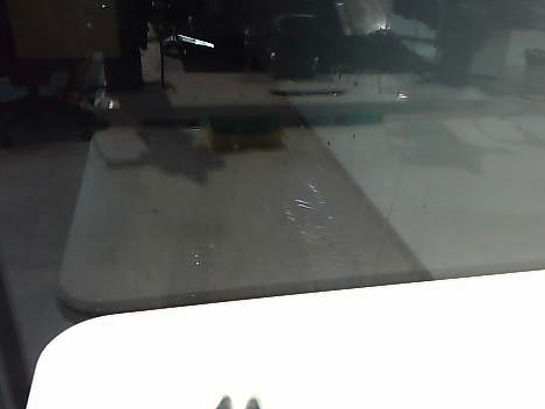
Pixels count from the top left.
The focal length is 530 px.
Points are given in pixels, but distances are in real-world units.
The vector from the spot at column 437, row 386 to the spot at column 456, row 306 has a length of 10 cm.
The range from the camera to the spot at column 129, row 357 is 39 cm.
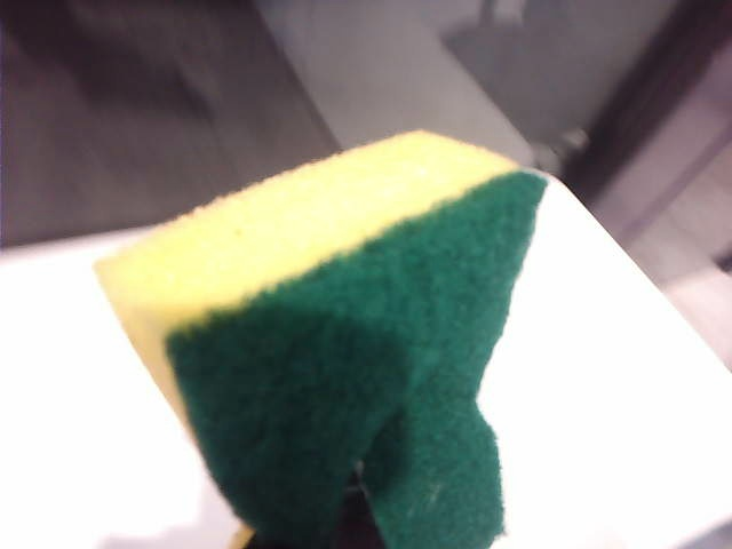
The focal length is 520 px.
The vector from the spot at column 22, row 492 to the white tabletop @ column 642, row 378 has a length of 55 cm.
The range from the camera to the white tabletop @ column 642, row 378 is 55 cm.
